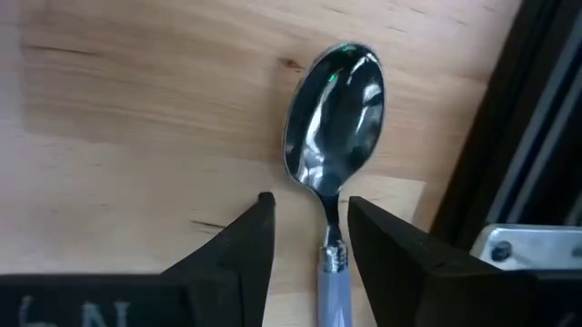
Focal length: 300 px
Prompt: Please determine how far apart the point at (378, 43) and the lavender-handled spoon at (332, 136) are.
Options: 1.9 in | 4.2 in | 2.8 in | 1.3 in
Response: 1.3 in

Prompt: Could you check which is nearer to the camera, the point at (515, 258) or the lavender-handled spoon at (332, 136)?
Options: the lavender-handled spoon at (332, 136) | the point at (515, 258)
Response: the lavender-handled spoon at (332, 136)

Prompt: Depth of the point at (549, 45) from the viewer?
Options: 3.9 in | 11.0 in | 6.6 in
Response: 3.9 in

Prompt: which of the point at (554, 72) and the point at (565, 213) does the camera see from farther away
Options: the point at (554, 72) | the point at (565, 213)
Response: the point at (565, 213)

